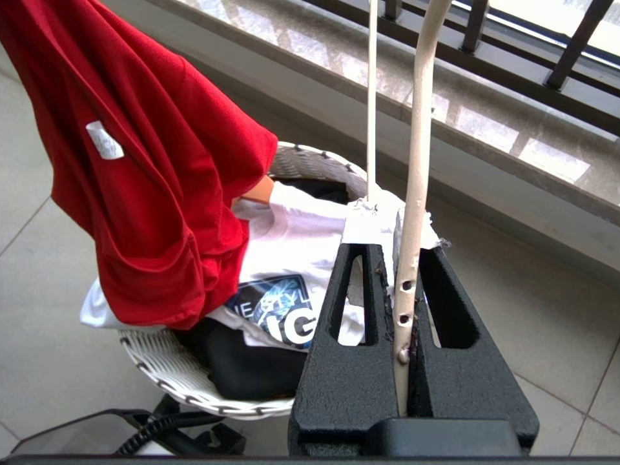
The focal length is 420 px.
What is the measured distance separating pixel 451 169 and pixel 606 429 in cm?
51.6

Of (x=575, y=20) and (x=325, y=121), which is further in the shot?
(x=325, y=121)

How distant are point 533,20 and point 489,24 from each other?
2.28 inches

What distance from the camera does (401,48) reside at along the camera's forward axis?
0.646m

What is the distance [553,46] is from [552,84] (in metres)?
0.069

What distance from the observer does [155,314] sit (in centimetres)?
45.3

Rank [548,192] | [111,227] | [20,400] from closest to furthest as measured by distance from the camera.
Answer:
[111,227]
[548,192]
[20,400]

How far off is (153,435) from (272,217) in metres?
0.319

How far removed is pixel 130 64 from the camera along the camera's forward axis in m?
0.307

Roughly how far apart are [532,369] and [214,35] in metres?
0.839

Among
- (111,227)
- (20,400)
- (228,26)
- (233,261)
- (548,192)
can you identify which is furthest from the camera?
(20,400)

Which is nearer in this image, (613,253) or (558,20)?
(558,20)

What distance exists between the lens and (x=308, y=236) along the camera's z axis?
1.721 ft

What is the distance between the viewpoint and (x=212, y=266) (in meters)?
0.460

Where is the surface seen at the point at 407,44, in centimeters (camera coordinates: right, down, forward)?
(14.5, -27.9, 61.2)

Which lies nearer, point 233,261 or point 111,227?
point 111,227

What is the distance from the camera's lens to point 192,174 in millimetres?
400

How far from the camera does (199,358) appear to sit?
0.554 metres

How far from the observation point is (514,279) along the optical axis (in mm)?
766

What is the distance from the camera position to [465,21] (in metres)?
0.585

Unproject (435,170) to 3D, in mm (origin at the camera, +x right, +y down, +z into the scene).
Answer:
(234, -116, 764)

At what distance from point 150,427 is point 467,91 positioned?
637 mm

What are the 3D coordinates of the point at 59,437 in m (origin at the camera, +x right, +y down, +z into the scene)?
(-0.331, 0.273, 0.593)
